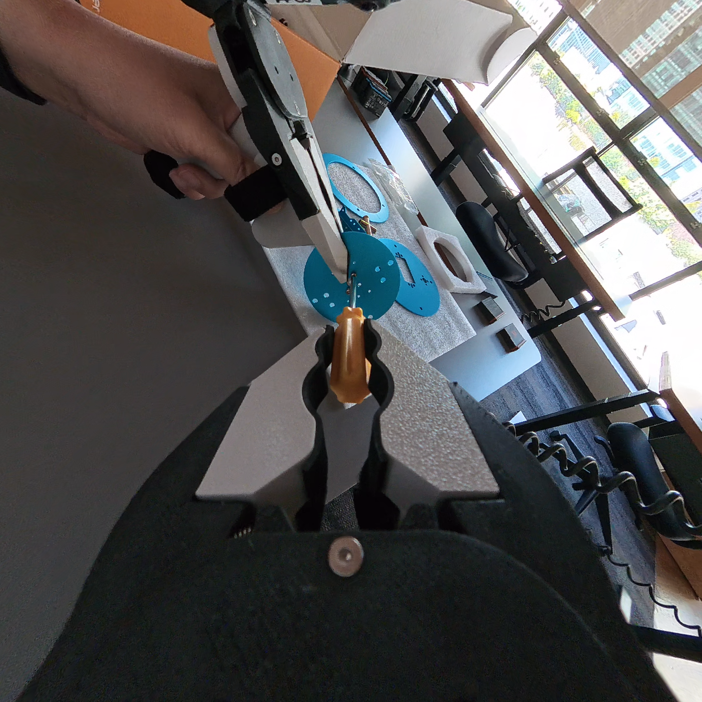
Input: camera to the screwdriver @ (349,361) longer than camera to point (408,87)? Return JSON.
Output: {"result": false}
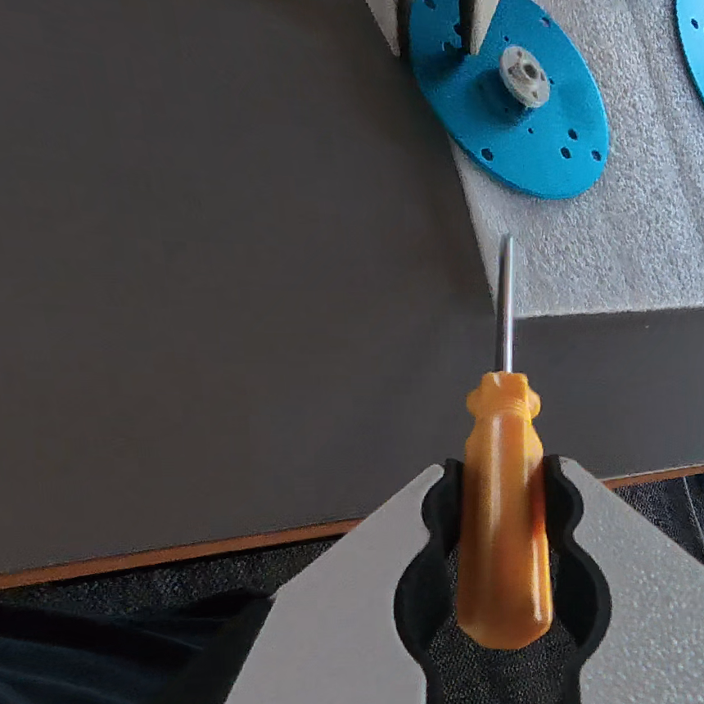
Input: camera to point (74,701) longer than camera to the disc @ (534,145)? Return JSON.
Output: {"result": true}
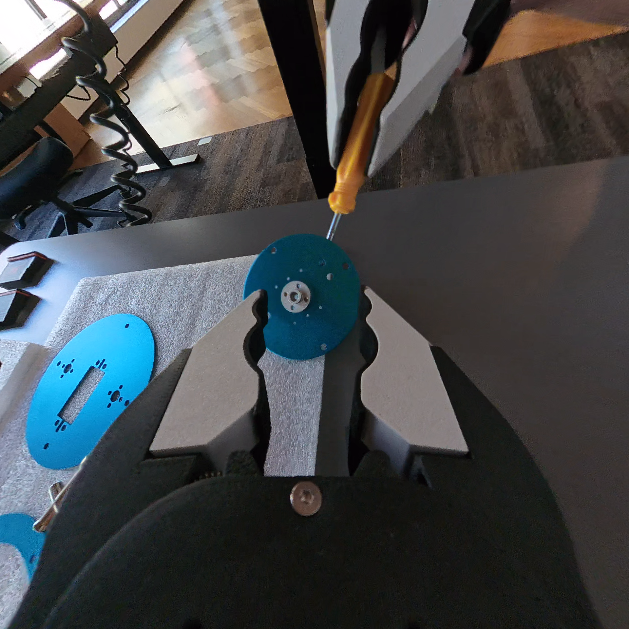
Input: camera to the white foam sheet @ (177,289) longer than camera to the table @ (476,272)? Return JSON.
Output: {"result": true}
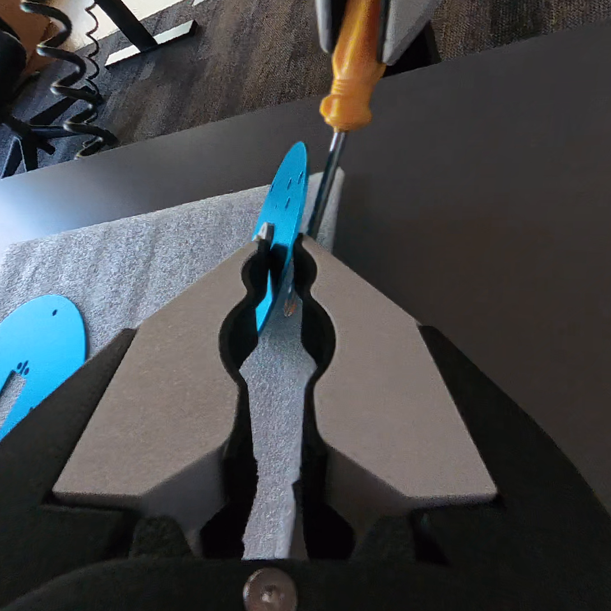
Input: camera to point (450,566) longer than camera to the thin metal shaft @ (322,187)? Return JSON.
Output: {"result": false}
